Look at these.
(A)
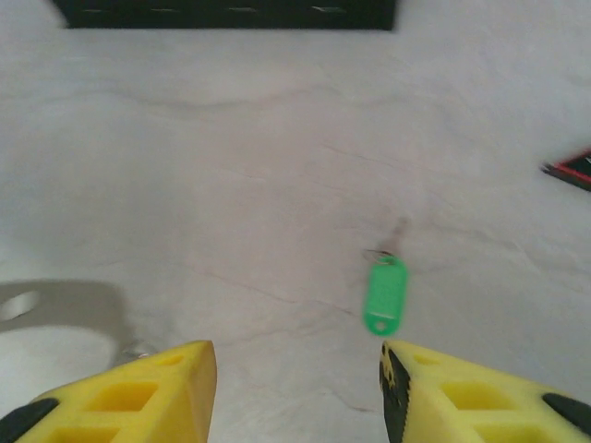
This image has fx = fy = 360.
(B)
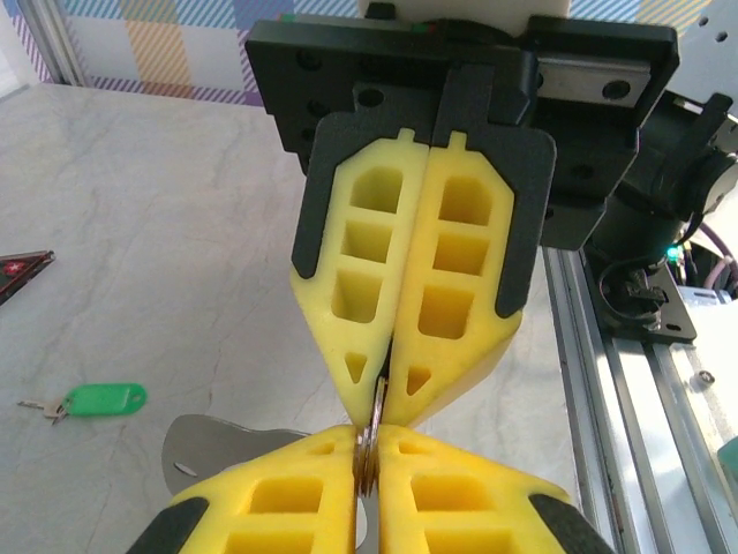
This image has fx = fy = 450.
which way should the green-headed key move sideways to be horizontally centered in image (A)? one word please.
left

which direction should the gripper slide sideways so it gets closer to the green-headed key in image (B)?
left

